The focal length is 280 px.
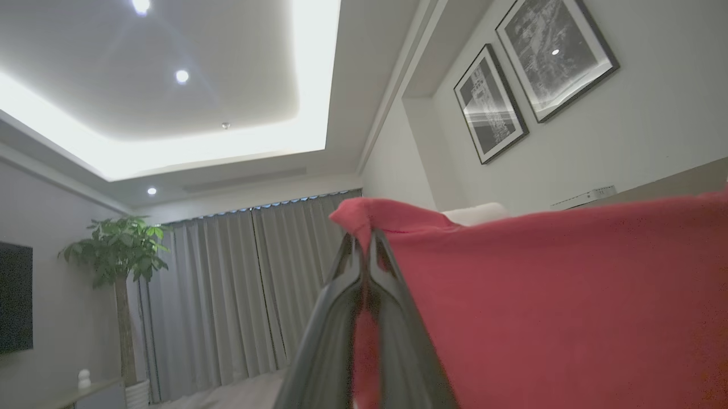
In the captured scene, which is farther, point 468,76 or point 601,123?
point 468,76

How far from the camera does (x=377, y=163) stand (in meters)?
3.176

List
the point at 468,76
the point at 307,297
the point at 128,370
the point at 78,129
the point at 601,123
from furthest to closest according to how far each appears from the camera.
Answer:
the point at 307,297 → the point at 128,370 → the point at 78,129 → the point at 468,76 → the point at 601,123

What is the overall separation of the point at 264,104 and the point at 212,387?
10.217 feet

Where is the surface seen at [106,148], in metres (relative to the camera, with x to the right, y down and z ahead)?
(-2.405, -0.640, 2.511)

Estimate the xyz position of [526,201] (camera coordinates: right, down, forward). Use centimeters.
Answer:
(92.5, -8.7, 156.6)

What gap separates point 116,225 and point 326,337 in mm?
3425

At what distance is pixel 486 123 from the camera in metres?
1.717

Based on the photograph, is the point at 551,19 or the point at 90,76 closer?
the point at 551,19

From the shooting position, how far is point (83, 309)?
2292 millimetres

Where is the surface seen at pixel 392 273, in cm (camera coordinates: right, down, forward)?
(0.8, 1.6, 8.0)

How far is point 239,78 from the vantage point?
214.4 cm

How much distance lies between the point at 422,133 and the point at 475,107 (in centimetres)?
50.1

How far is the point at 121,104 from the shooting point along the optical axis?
6.869 feet

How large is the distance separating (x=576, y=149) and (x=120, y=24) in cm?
255.8

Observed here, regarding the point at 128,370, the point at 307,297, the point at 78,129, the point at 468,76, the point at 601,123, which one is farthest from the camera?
the point at 307,297

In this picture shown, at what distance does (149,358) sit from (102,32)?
125.90 inches

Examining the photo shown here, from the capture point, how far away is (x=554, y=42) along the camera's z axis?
1202 millimetres

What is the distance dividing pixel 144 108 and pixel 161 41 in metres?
0.722

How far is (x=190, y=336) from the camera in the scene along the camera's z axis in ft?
10.443

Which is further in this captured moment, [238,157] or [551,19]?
[238,157]

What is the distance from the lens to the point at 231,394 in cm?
266.4

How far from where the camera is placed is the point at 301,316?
345.4cm
